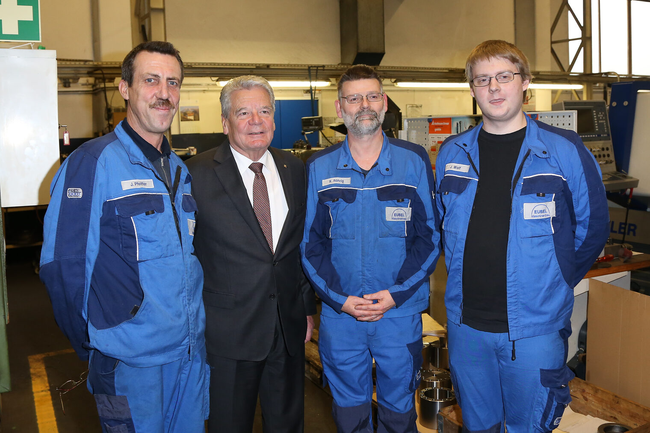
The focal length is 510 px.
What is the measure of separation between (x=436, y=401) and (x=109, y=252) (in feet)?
6.23

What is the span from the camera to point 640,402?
2719mm

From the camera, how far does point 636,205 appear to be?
4.21 metres

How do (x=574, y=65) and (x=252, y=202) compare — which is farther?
(x=574, y=65)

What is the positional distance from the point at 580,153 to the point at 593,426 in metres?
1.54

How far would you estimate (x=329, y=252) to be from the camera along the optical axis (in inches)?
86.4

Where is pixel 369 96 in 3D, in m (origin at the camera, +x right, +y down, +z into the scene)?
(0.19, -0.50, 2.11)

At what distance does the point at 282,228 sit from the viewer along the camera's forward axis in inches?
81.2

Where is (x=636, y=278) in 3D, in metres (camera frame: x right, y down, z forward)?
(2.56, 0.50, 4.17)

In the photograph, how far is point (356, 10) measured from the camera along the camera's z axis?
9742 mm

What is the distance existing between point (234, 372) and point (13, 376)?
117 inches

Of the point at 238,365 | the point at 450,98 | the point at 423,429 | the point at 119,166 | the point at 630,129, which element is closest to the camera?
the point at 119,166

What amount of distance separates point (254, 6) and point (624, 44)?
9680 mm

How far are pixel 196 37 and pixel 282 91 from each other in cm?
192

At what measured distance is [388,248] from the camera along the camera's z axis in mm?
2104

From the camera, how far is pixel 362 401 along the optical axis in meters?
2.12

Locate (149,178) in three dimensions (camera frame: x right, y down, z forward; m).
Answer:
(-0.60, -0.13, 1.75)

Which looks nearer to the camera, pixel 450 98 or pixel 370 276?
pixel 370 276

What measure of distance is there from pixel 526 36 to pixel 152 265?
505 inches

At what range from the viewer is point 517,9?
12328 mm

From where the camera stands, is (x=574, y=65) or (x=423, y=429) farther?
(x=574, y=65)

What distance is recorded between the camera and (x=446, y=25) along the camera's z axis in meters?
11.6

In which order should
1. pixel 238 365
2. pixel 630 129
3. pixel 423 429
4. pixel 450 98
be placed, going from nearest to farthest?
pixel 238 365, pixel 423 429, pixel 630 129, pixel 450 98
